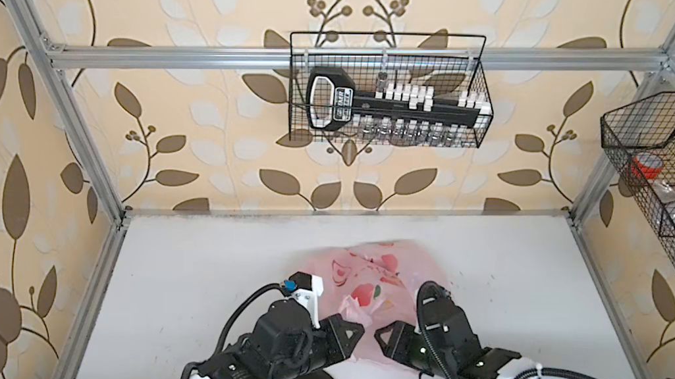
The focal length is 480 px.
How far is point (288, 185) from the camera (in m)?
1.203
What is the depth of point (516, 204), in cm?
125.2
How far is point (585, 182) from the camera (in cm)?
118.7
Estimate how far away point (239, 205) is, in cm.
125.9
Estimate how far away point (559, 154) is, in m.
1.123
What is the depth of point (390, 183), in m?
1.202
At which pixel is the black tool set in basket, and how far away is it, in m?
(334, 102), 0.860 m
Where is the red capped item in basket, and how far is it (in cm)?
(648, 164), 89.5 cm
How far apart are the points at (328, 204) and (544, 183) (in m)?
0.537
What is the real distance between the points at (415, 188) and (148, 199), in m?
0.682
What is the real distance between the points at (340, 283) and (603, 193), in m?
0.711
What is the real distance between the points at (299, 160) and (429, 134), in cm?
35.1
